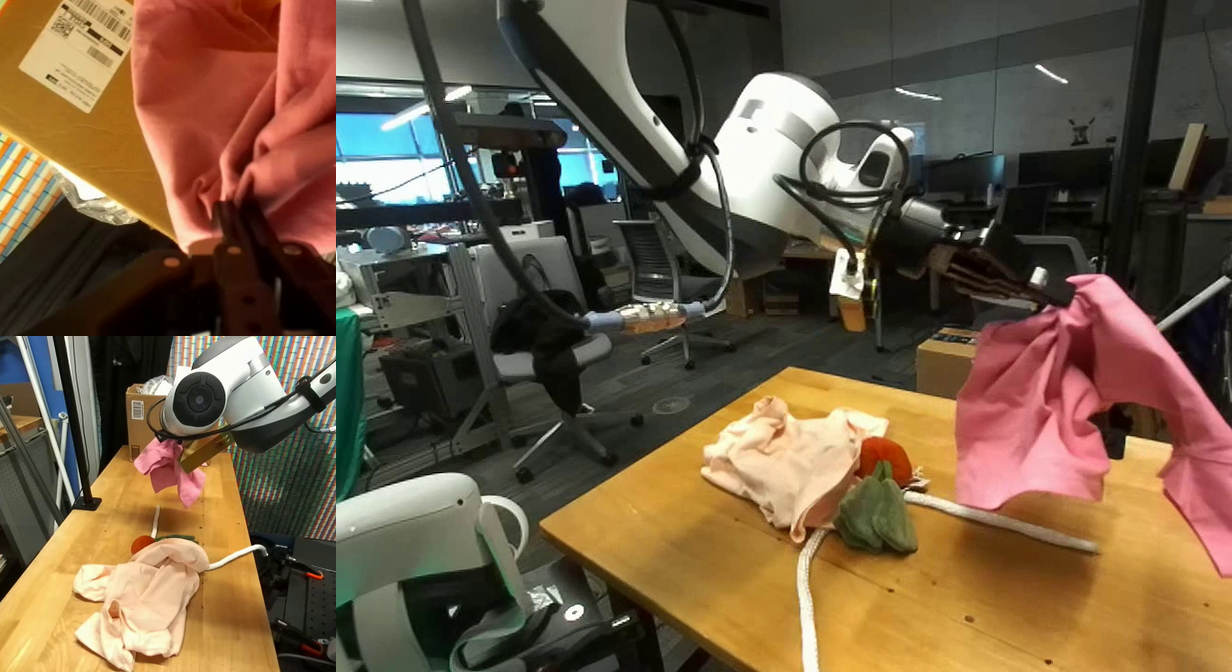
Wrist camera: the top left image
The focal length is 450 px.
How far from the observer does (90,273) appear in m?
0.99

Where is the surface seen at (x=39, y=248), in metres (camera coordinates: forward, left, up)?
(1.043, 0.302, -0.188)

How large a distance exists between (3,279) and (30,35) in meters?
0.67

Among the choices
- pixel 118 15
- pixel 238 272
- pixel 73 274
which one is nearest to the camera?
pixel 238 272

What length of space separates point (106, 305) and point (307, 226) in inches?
4.31

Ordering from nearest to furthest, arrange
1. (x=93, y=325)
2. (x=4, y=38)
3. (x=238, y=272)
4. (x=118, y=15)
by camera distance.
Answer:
(x=93, y=325), (x=238, y=272), (x=4, y=38), (x=118, y=15)

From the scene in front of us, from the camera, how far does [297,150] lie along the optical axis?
6.11 inches

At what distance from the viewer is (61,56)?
0.55 metres

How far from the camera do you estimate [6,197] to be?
1031mm

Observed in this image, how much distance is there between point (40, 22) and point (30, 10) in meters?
0.02

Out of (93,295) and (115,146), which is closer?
(93,295)

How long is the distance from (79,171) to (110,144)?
0.173ft

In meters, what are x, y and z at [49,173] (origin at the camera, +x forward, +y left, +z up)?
(1.072, 0.285, -0.013)

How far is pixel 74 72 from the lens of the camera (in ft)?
1.83

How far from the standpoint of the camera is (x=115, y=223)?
0.79 m

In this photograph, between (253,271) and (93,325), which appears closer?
(93,325)

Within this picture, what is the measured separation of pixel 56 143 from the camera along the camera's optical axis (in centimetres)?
55.1

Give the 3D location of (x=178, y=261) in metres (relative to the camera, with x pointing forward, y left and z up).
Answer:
(0.120, -0.003, -0.025)

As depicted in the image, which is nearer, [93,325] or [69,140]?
[93,325]

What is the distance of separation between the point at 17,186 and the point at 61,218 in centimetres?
12.8

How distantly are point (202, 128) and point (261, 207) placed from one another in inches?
2.27

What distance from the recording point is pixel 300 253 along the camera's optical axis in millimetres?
127

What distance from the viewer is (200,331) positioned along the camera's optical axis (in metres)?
0.12
